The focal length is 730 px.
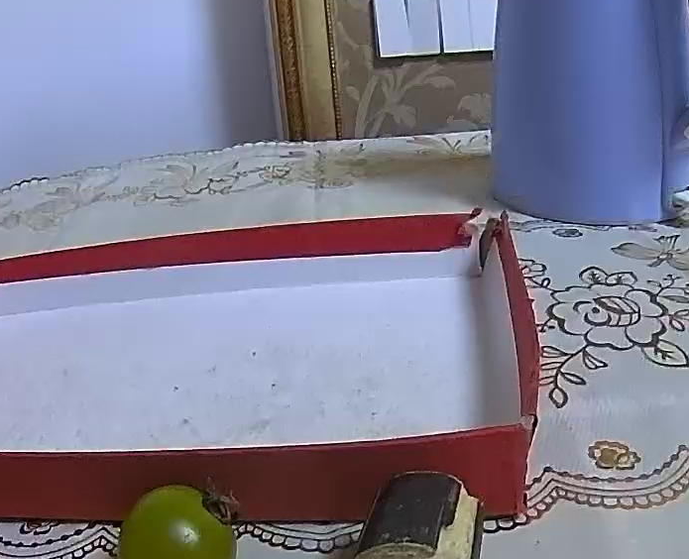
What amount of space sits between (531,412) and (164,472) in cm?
11.5

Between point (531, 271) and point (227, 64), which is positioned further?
point (227, 64)

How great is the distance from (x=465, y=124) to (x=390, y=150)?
369mm

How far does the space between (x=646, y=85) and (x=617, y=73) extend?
0.067ft

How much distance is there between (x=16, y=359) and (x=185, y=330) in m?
0.092

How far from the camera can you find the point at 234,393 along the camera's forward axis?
11.96 inches

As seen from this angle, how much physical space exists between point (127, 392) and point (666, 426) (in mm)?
222

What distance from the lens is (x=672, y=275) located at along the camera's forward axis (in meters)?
0.373

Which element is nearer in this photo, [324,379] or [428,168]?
[324,379]

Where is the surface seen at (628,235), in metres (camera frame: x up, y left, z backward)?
(0.031, -0.173, -0.434)

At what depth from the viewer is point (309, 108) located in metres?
0.941

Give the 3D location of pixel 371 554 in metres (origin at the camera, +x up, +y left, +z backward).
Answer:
(-0.068, -0.006, -0.175)

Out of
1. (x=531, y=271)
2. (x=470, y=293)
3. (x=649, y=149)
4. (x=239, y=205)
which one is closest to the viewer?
(x=470, y=293)

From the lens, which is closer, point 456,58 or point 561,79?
point 561,79

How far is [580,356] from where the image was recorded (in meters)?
0.306

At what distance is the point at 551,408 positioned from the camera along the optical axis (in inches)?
10.75

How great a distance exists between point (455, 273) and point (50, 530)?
0.232m

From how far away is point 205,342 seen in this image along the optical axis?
0.347 m

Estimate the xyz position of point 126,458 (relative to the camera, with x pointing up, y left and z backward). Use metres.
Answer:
(-0.053, 0.068, -0.217)

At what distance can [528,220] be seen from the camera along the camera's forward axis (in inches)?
18.53

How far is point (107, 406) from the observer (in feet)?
1.000

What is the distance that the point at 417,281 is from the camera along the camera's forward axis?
0.379 metres

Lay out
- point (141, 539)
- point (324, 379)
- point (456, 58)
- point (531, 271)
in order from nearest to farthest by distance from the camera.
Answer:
point (141, 539) < point (324, 379) < point (531, 271) < point (456, 58)
